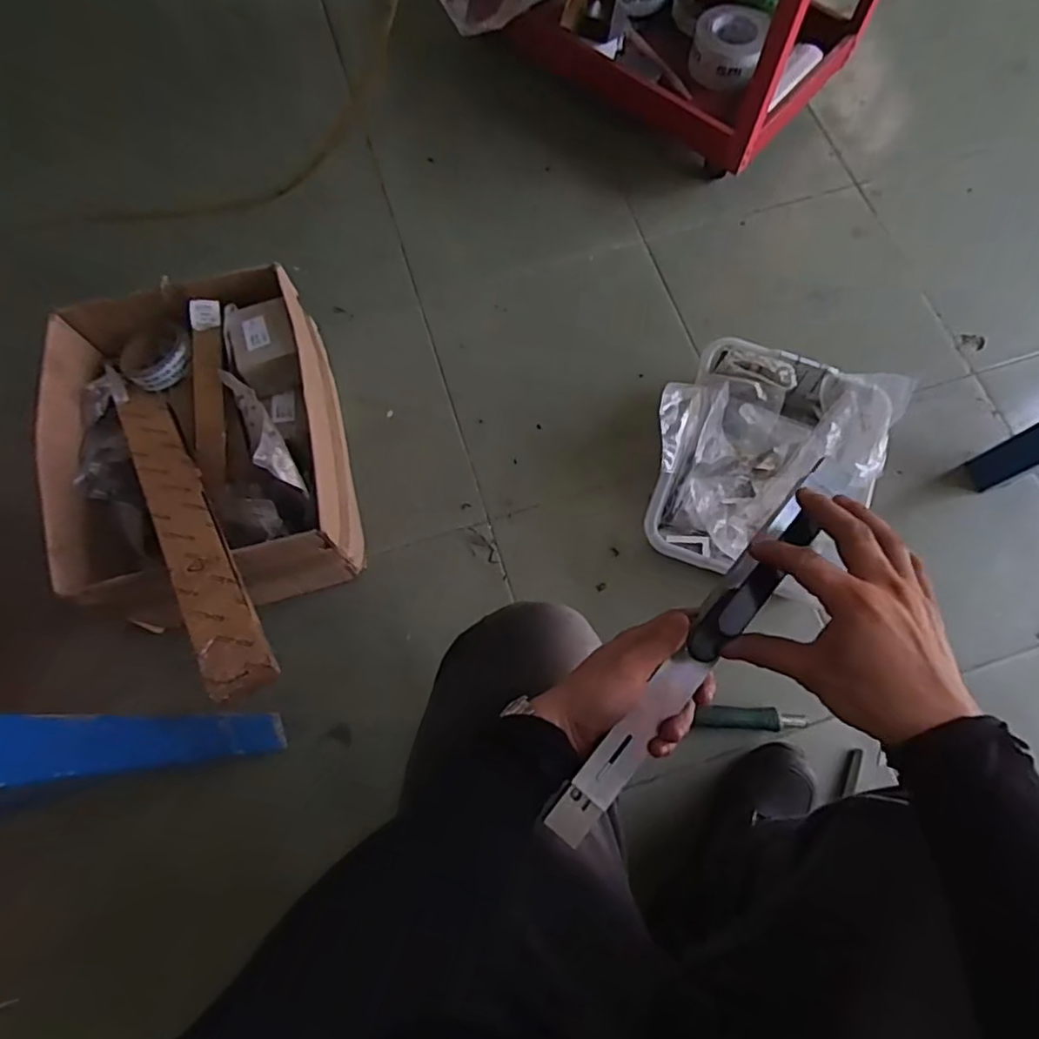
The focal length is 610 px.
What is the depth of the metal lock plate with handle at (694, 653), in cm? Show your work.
Edge pixels: (836, 469), (558, 835)
True span ≈ 33.4 cm
Apparent span = √((836 - 558)² + (835 - 469)²) = 460 px
Depth = focal length · true span / apparent span = 610 · 33.4 / 460 = 44.3 cm
